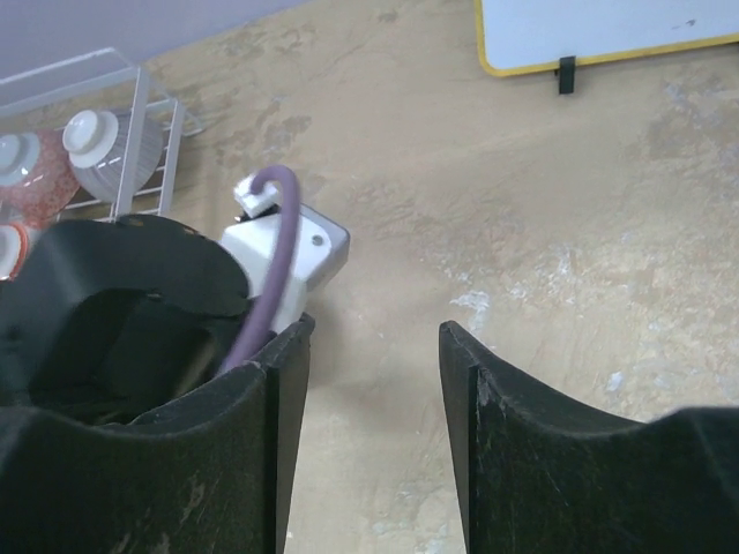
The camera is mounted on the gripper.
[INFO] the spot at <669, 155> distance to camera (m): 0.376
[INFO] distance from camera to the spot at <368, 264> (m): 0.437
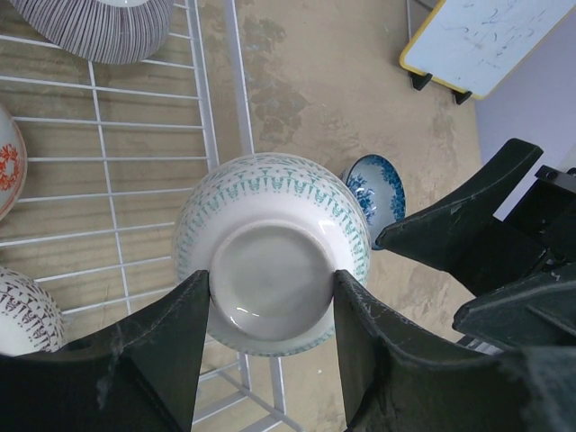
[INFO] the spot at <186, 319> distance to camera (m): 0.107
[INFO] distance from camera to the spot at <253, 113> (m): 0.390
